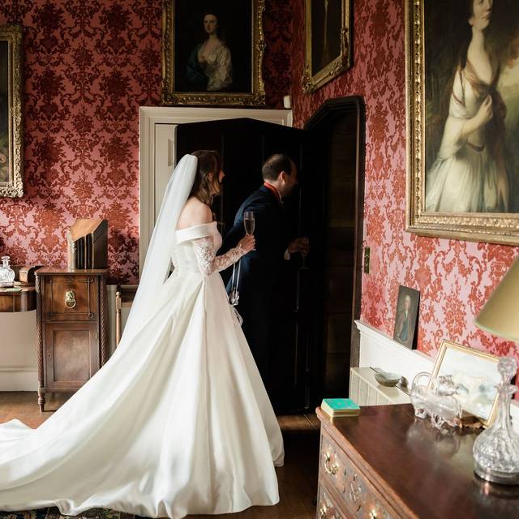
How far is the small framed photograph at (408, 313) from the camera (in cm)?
287.9
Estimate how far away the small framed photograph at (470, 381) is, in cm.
209.2
